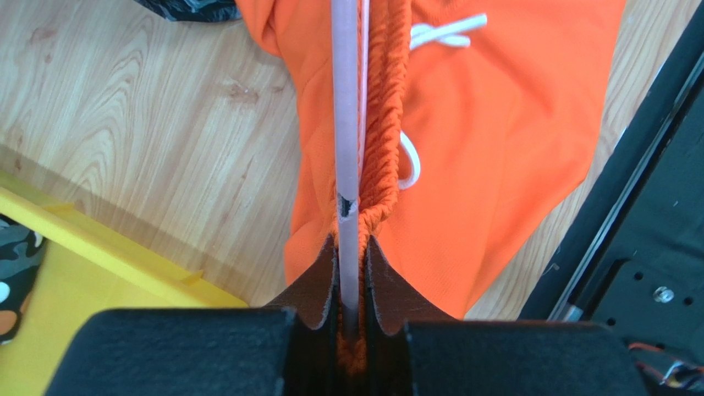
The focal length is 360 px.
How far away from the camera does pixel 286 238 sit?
11.68 inches

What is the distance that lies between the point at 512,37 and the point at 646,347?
0.858 feet

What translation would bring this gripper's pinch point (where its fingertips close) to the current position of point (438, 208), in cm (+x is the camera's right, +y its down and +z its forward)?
(5.5, -1.4, 9.0)

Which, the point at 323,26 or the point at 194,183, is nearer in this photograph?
the point at 323,26

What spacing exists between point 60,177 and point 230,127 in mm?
161

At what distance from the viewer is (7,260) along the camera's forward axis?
0.913 feet

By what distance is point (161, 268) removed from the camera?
0.914 ft

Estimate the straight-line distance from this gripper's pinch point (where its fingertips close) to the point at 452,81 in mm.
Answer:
152

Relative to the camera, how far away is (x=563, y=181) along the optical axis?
0.829 ft

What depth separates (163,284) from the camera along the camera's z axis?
0.792ft

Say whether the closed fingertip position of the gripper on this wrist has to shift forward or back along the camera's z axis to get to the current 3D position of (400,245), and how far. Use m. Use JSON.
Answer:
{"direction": "forward", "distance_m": 0.090}

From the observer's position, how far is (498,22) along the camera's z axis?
245 mm

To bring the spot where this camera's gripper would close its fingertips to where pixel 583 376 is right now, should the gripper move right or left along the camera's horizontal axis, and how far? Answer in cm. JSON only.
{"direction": "right", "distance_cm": 2.0}

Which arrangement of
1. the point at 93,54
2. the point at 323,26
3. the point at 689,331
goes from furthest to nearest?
1. the point at 93,54
2. the point at 689,331
3. the point at 323,26

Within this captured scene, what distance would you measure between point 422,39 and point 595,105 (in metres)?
0.132

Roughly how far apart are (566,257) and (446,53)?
18.5 centimetres

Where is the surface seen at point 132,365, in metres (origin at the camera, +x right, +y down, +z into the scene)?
(-0.019, 0.014, 0.030)

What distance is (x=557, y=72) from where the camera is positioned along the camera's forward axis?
0.810 feet

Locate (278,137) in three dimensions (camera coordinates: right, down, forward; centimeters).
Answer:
(-6.4, -5.3, 29.3)

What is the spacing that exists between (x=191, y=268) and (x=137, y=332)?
0.989 ft

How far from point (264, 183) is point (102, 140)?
14.8 centimetres

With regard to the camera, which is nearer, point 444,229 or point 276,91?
point 444,229

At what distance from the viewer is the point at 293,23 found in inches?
9.57

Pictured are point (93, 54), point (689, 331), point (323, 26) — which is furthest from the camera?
point (93, 54)

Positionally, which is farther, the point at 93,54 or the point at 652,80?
the point at 93,54

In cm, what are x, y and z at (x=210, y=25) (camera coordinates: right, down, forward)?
(-12.1, -14.5, 29.2)

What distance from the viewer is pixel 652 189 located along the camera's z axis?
0.896 feet
